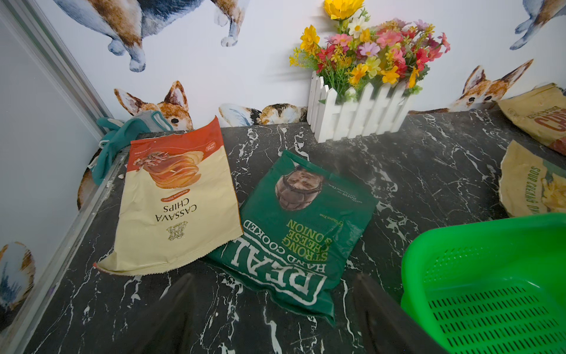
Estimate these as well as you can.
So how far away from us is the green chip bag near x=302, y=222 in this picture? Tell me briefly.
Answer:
293 mm, roughly.
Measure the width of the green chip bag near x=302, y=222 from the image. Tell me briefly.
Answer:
About 164 mm across.
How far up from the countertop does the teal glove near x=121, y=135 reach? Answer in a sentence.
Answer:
It's 39 mm tall.
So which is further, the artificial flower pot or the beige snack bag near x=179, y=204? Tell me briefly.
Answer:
Looks like the artificial flower pot.
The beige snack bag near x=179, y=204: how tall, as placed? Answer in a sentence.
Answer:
It stands 37 mm high.
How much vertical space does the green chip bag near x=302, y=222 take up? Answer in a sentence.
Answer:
It's 72 mm tall.
